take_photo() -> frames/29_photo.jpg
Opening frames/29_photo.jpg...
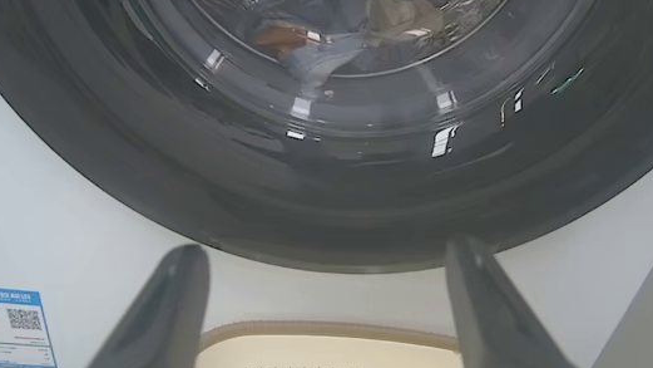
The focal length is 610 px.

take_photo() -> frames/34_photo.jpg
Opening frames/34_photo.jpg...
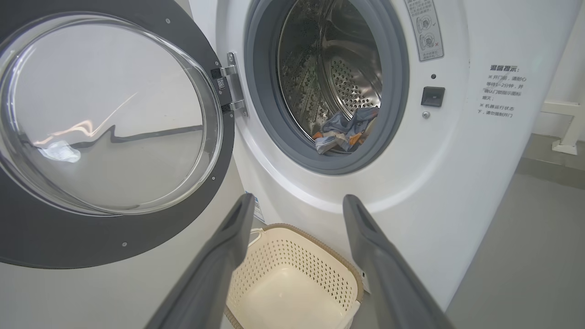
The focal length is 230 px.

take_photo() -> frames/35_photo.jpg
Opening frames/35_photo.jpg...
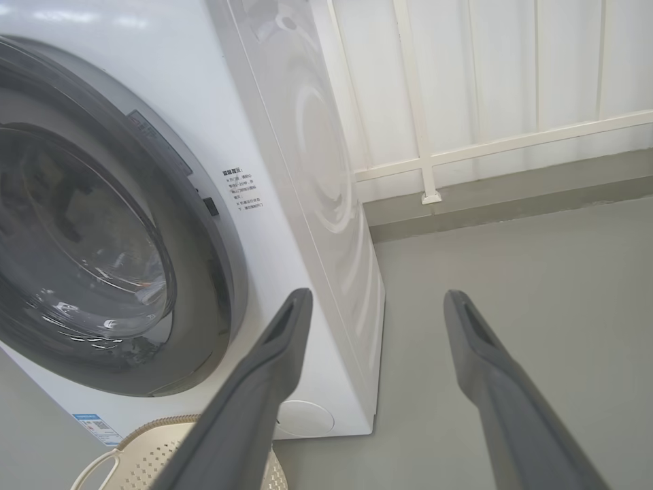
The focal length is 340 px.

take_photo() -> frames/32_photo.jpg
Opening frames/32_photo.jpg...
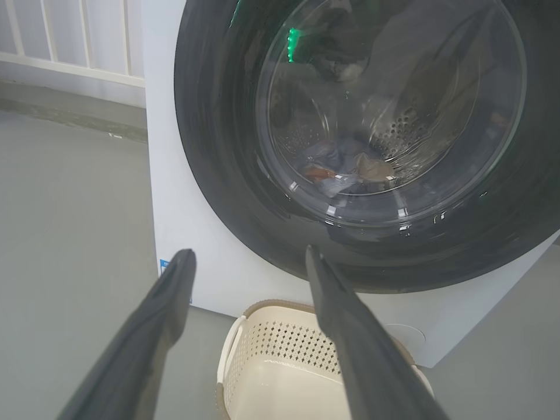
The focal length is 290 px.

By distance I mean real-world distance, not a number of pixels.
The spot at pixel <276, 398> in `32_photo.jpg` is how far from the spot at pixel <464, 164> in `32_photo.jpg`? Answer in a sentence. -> It's about 48.9 cm.
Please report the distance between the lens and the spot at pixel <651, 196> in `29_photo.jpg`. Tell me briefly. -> Somewhere near 47.4 cm.
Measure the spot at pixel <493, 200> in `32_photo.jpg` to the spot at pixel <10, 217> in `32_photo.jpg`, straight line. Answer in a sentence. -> I get 107.0 cm.
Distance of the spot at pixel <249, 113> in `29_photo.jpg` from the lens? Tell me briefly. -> Depth: 41.8 cm.
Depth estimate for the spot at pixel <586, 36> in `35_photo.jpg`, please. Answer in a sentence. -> The depth is 104.7 cm.
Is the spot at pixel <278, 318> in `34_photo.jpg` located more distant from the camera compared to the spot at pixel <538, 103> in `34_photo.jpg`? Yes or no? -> Yes
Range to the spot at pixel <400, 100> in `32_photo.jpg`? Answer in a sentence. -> The spot at pixel <400, 100> in `32_photo.jpg` sits about 35.5 cm away.
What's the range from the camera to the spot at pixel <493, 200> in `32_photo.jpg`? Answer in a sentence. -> I'd estimate 35.7 cm.
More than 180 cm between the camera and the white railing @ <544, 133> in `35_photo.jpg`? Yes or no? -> No
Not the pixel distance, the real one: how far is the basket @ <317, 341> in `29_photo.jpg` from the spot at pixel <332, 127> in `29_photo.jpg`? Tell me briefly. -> Estimated: 20.4 cm.
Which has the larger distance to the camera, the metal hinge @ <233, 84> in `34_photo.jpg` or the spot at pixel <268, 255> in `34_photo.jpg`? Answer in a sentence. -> My answer is the spot at pixel <268, 255> in `34_photo.jpg`.
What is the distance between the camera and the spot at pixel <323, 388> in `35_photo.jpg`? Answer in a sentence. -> The camera is 52.3 cm from the spot at pixel <323, 388> in `35_photo.jpg`.
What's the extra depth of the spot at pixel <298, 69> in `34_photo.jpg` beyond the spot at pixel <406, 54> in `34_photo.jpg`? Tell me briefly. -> 46.3 cm farther.
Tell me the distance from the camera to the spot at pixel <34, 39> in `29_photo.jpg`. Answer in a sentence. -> I'd say 37.1 cm.
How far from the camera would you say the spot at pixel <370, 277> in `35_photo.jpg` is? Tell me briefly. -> Estimated at 78.5 cm.
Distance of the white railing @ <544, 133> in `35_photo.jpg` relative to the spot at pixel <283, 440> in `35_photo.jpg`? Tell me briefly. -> Roughly 130.5 cm in a straight line.
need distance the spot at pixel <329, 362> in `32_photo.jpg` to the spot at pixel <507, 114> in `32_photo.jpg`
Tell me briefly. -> Close to 49.2 cm.
